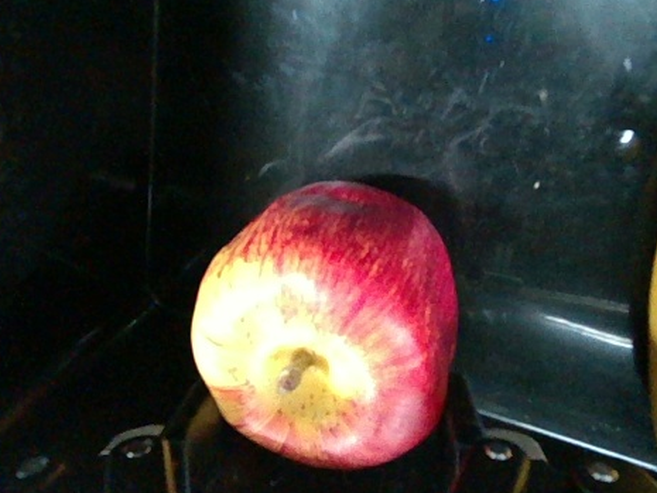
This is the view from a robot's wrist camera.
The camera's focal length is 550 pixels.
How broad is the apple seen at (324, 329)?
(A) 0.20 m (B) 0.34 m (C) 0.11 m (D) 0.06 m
D
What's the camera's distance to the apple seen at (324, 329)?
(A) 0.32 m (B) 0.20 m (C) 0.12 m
C
